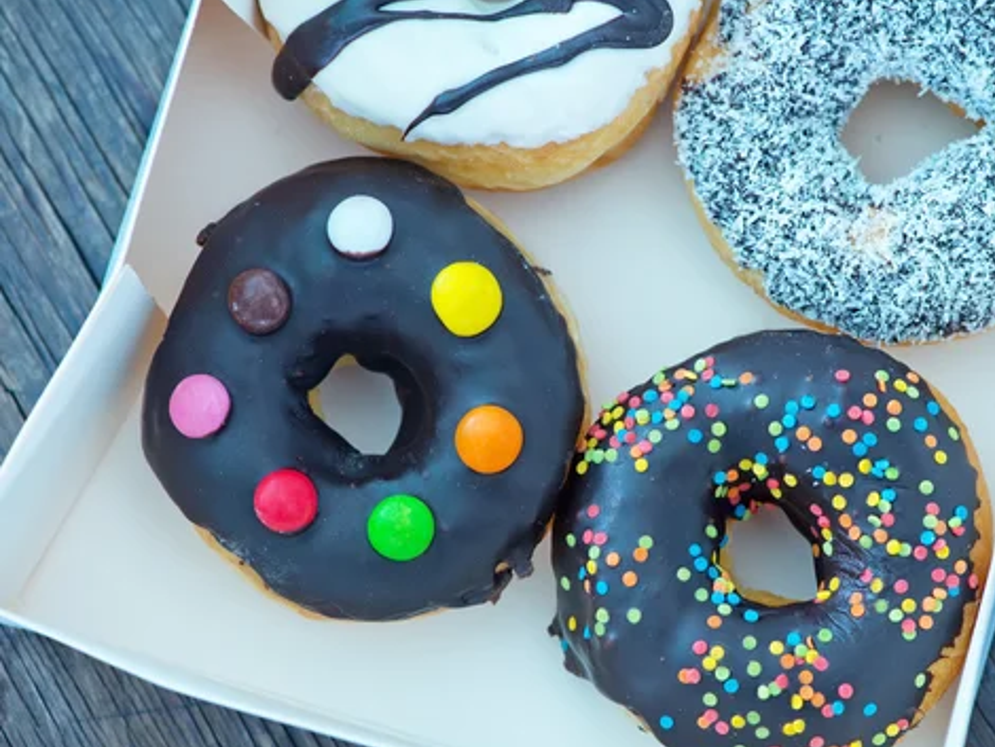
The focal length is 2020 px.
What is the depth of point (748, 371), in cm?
40.9
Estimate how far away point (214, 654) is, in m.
0.432
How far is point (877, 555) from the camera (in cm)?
40.8
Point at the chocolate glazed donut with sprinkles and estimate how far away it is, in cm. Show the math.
Location: (392, 324)
Edges: (299, 176), (435, 608)
Size in the image = sqrt((435 - 299)^2 + (608 - 176)^2) = 453 px
True size: about 9.1 cm
Distance from the camera = focal length * true size / size in the image = 2020 * 9.1 / 453 = 40.6 cm
